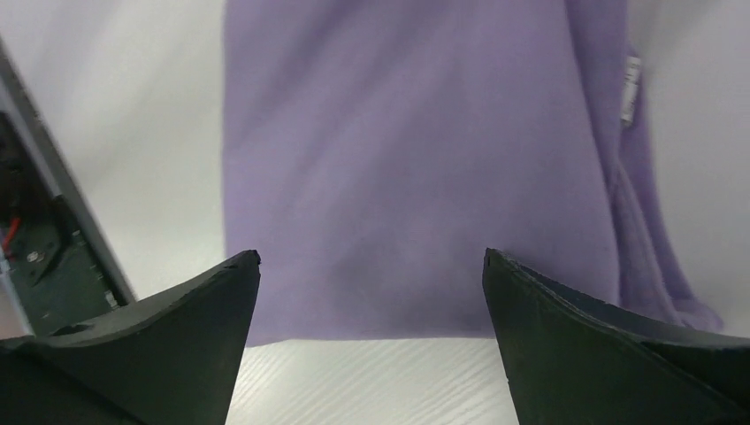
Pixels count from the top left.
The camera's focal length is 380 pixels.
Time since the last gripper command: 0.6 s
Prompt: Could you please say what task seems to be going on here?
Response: Folding a piece of clothing

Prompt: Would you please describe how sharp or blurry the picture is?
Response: Slightly blurry and soft

Prompt: How far does the hand need to go straight ahead to be even with the spot seen at (x=630, y=88)? Answer in a sentence.
Response: That'd be 6.2 centimetres.

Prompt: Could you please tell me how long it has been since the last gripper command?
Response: It has been 0.6 s since the last gripper command.

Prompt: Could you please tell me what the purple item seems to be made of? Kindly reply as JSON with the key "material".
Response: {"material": "fabric"}

Prompt: Please report the left/right offset of the spot seen at (x=630, y=88) from the gripper. Tell me briefly.
Response: 11.0 centimetres right or so.

